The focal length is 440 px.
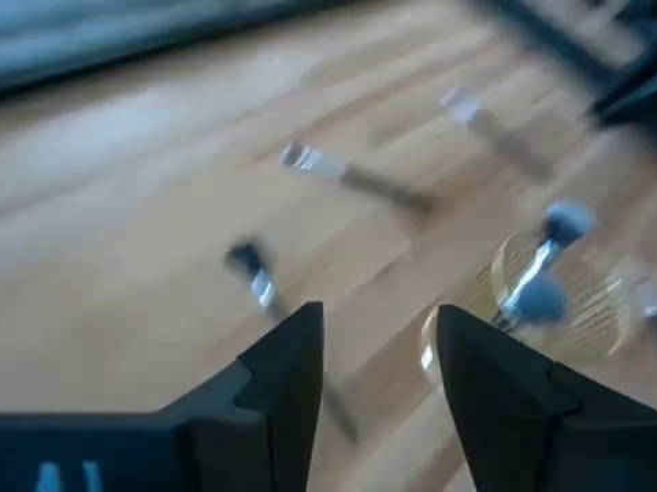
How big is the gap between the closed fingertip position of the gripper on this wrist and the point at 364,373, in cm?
19.6

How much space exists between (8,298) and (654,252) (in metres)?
0.538

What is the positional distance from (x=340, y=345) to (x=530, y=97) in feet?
1.307

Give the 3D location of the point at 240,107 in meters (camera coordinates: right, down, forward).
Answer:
(-0.077, -0.122, 0.394)

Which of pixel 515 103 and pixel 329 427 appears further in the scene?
pixel 515 103

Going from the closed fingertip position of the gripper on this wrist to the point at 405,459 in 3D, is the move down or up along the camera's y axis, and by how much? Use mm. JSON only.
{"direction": "down", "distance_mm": 112}

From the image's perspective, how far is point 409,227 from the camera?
0.367 meters

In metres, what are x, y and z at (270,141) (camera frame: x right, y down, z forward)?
(-0.049, -0.089, 0.382)

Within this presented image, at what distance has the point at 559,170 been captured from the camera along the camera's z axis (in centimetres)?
45.5

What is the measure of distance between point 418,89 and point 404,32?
0.334ft

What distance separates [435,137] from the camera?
435mm

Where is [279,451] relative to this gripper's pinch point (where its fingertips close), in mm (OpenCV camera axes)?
(-22, 8, -48)

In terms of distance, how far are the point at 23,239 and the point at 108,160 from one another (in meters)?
0.081

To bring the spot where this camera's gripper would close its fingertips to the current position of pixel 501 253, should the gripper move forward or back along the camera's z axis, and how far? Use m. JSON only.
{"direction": "forward", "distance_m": 0.135}

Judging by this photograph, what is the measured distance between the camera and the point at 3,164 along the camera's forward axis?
0.313 meters

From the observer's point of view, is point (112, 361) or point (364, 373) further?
point (364, 373)

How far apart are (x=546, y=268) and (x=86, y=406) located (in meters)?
0.266

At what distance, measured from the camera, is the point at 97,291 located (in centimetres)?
28.3

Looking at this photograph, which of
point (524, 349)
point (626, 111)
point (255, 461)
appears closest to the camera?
point (255, 461)

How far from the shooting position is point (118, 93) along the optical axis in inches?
14.55

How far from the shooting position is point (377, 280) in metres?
0.333

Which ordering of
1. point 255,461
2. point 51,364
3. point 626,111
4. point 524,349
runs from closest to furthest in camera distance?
1. point 255,461
2. point 524,349
3. point 51,364
4. point 626,111

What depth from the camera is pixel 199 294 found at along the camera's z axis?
0.296m

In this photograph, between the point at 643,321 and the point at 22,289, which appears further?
the point at 643,321

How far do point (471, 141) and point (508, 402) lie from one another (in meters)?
0.415

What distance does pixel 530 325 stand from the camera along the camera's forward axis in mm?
225

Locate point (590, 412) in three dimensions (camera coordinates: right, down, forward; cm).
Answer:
(3.5, 2.2, 5.7)
